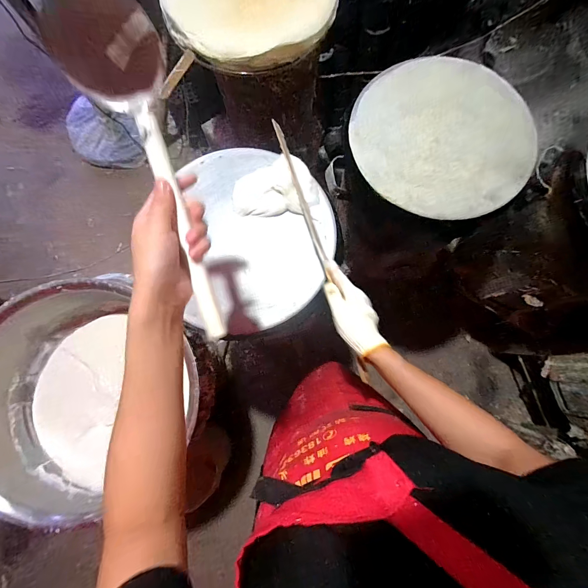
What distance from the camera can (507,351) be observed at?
3.890 ft

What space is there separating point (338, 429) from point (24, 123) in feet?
7.124

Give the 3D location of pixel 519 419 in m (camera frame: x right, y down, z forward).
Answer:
(0.954, 0.532, 1.261)

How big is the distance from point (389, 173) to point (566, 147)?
1.309 ft

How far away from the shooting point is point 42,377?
78.3 cm

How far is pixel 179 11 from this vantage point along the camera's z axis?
0.634 meters

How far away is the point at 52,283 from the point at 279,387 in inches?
37.98

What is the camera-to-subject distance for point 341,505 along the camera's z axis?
0.246 metres

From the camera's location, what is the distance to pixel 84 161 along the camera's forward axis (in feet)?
5.081

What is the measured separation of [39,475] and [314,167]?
122.8 cm

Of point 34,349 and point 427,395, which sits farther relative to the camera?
point 34,349

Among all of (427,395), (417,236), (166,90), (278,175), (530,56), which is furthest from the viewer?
(530,56)

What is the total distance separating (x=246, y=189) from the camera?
1.915ft

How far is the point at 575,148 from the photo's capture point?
61.5 centimetres

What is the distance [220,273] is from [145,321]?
293 mm

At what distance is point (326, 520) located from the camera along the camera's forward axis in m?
0.235

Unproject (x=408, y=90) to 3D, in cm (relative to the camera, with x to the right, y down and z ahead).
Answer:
(23.7, -42.2, 61.9)

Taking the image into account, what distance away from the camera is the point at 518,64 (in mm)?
1545

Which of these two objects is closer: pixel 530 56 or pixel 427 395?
pixel 427 395

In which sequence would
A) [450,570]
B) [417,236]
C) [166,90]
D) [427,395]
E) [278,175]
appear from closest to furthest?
[450,570]
[427,395]
[278,175]
[166,90]
[417,236]

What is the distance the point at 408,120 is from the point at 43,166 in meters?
1.895

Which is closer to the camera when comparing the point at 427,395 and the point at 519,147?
the point at 427,395

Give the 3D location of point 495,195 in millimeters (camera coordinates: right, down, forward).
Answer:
(394, -193, 585)
